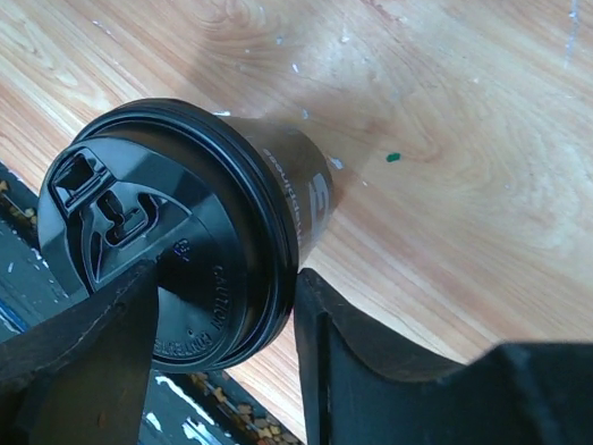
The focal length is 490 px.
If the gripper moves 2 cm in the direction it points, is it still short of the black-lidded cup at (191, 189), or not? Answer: No.
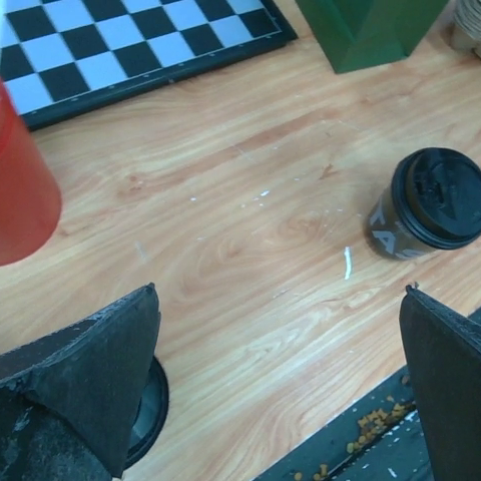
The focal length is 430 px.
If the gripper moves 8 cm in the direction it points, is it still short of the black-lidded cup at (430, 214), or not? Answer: Yes.
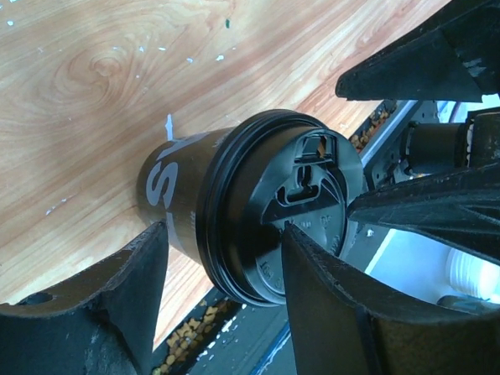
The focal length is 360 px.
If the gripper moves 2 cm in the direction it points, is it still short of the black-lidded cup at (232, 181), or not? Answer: No.
